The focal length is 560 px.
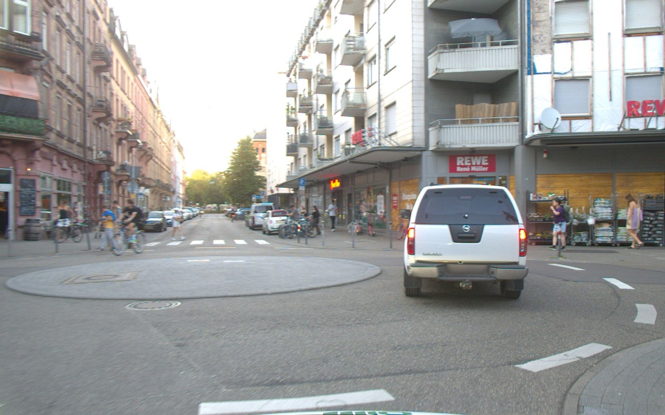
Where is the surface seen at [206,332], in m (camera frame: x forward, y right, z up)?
(6.54, -1.53, -1.44)

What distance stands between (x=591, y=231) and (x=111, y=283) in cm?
1635

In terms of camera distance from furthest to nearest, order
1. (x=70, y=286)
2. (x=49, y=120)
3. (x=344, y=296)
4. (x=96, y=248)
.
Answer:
(x=49, y=120) → (x=96, y=248) → (x=70, y=286) → (x=344, y=296)

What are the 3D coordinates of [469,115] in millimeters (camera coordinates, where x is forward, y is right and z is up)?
(21300, 5014, 3234)

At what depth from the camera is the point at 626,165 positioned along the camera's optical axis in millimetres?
19917

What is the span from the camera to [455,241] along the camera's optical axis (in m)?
8.02

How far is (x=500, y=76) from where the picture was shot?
867 inches

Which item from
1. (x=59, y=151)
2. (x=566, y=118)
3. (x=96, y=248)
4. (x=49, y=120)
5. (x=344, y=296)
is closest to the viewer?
(x=344, y=296)

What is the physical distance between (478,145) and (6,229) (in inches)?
875

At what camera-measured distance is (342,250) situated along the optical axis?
1934 centimetres

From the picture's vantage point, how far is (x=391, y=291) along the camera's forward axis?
31.6 ft

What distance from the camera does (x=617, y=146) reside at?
20.0m

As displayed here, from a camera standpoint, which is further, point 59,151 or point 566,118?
point 59,151

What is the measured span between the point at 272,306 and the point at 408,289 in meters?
2.21

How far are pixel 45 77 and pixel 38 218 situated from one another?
675cm

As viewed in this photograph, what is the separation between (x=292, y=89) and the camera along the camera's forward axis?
5256 centimetres

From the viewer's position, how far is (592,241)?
19.4 m

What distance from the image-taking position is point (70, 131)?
33267 millimetres

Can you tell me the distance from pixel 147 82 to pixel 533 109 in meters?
62.1

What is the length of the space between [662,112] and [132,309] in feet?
56.2

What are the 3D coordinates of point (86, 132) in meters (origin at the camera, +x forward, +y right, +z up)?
(36.39, -16.36, 4.43)

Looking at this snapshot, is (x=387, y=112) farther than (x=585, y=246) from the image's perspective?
Yes

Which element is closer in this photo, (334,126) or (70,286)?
(70,286)
